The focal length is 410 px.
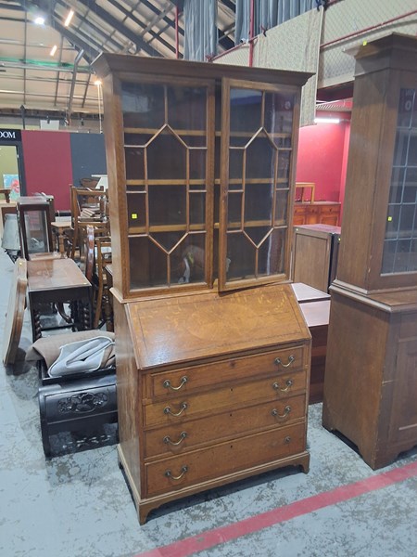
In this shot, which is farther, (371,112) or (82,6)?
(82,6)

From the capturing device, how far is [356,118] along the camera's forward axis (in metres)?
2.16

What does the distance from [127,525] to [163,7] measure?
7948mm

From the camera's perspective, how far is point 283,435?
2.14 m

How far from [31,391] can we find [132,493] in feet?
4.63

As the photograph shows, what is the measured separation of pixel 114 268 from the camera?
6.64 feet

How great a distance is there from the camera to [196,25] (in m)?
6.23

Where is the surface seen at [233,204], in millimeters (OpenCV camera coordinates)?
(124, -371, 2041)

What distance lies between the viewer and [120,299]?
1.91 metres

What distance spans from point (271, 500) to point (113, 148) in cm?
184

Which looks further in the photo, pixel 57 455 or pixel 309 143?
pixel 309 143

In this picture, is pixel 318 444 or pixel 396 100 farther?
pixel 318 444

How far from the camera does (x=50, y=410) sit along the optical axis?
7.37 feet

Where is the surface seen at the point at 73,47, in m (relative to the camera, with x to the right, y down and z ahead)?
(-3.42, -5.84, 10.28)

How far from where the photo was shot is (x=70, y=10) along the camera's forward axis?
25.5ft

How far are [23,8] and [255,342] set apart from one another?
9.60m

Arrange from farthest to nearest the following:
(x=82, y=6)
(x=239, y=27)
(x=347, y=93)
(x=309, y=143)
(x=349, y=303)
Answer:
(x=82, y=6) > (x=309, y=143) > (x=239, y=27) > (x=347, y=93) > (x=349, y=303)

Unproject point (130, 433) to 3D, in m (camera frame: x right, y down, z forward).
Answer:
(-0.39, 0.76, 1.99)

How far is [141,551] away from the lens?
175 centimetres

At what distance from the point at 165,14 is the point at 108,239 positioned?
5258mm

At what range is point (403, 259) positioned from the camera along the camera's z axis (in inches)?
91.3

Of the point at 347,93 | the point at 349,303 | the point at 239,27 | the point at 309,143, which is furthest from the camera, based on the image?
the point at 309,143

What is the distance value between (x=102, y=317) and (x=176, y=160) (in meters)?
2.70
